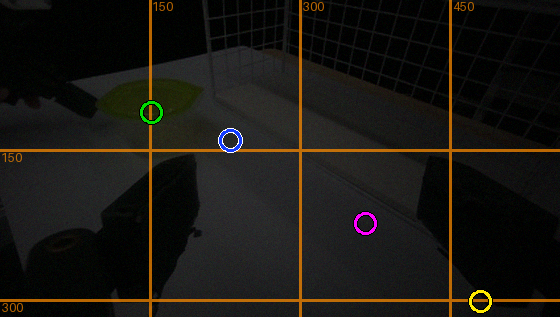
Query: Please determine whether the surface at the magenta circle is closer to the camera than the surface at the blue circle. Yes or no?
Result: yes
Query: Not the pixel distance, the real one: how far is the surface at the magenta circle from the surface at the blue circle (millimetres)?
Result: Around 195 mm.
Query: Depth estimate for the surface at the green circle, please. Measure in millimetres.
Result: That's 298 mm.
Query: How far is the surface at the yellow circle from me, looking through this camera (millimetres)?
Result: 214 mm, roughly.
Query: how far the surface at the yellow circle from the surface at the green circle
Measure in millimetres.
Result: They're about 334 mm apart.
